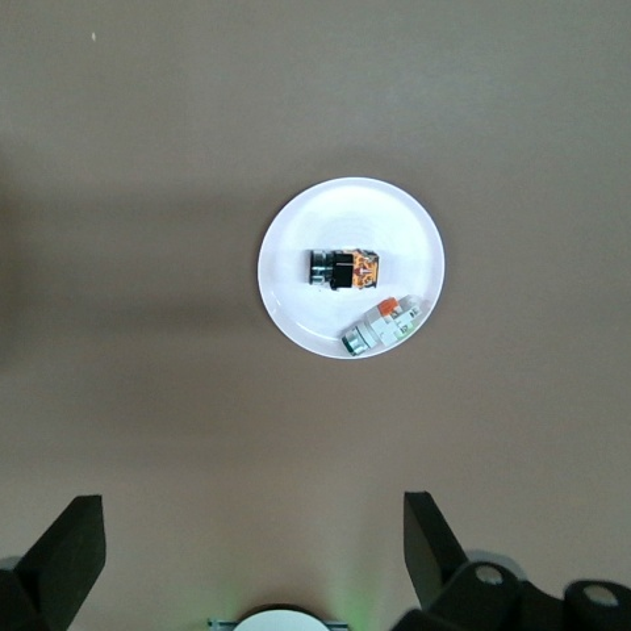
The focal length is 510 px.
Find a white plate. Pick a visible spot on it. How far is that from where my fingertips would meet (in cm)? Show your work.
Where the fingertips would meet: at (253, 502), depth ≈ 16.4 cm
White plate: at (364, 213), depth ≈ 49.8 cm
Ahead = object depth - fingertip depth = 49.8 - 16.4 = 33.4 cm
Right of the fingertips ≈ 8.7 cm
Down from the fingertips ≈ -16.2 cm
Straight-line distance = √(ahead² + right² + down²) = √(33.4² + 8.7² + (-16.2)²) = 38.1 cm
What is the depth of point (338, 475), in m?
0.60
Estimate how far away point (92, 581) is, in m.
0.14
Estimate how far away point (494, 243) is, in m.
0.51
